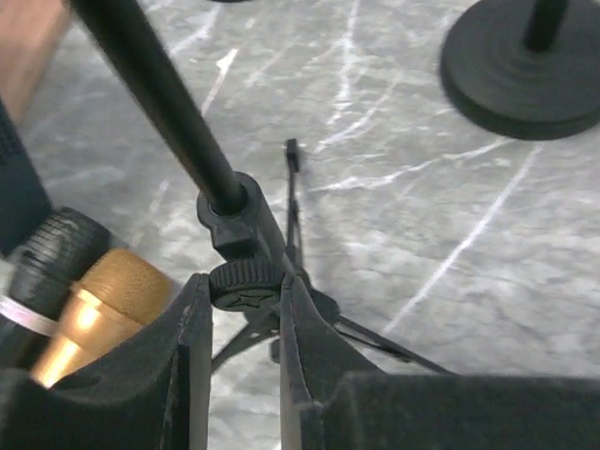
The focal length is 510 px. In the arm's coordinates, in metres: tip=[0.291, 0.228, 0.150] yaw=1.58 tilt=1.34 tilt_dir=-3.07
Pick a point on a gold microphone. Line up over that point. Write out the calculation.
Gold microphone: at (118, 298)
Spot straight below the gripper: (247, 286)
Offset right in the image ≈ -0.099 m
Offset up in the image ≈ 0.033 m (measured parallel to the ground, though from here the point appears below the landing spot)
Image right, in the arm's axes = (cos(yaw), sin(yaw)) = (cos(1.58), sin(1.58)) = (-0.009, 1.000)
Image up, in the arm's axes = (-sin(yaw), cos(yaw)) = (-1.000, -0.009)
Move = offset right × image right + offset up × image up = -0.099 × (-0.009, 1.000) + 0.033 × (-1.000, -0.009) = (-0.032, -0.099) m
Target = tip + move = (0.291, 0.228) + (-0.032, -0.099) = (0.259, 0.129) m
Distance to move = √((-0.032)² + (-0.099)²) = 0.104 m
Lined up before the move (within 0.02 m)? 0.104 ≥ 0.02, so no
